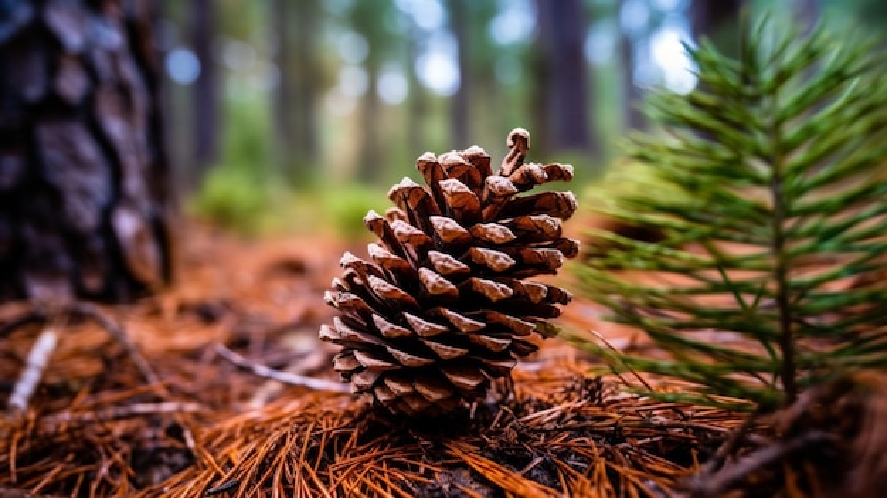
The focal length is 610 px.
To fit around the dry twig at column 279, row 373, the fingers should spread 0.4 cm.
Comparing how far the pine cone at column 451, row 281 and the dry twig at column 279, row 373 are from the camera, the nearer is the pine cone.
A grasp on the pine cone at column 451, row 281 requires a jaw opening of about 6.3 cm.
